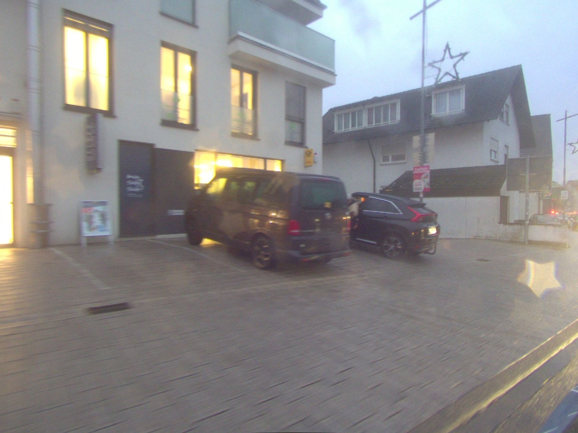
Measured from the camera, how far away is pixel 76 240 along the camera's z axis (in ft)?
31.0

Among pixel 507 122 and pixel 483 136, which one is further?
pixel 507 122

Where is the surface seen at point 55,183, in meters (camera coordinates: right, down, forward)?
(-5.88, -0.79, 9.11)

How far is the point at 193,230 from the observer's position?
9.53 m

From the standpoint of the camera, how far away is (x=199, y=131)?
1168 centimetres

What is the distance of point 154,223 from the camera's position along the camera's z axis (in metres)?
10.9

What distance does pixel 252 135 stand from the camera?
13370 mm

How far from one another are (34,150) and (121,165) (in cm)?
219

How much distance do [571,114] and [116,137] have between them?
29.2 metres

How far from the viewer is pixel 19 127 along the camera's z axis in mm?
8572

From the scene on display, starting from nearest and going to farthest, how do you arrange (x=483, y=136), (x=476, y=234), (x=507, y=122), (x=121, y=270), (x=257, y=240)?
(x=121, y=270) → (x=257, y=240) → (x=476, y=234) → (x=483, y=136) → (x=507, y=122)

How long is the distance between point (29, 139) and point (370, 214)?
28.7ft

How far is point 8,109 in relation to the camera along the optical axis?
844cm

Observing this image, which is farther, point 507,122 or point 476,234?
point 507,122

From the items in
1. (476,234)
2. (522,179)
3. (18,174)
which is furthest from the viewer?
(476,234)

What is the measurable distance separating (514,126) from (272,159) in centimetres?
2073

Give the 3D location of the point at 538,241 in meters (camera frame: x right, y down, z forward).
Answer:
(11.55, 1.14, 16.44)

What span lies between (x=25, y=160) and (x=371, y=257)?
28.9 feet

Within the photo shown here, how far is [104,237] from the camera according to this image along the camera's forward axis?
32.2ft

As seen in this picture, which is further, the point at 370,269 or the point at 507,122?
the point at 507,122

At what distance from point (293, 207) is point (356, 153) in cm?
2097

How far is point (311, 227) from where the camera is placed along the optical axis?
698 cm

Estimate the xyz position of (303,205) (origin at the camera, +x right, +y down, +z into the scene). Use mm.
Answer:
(287, -193, 6815)
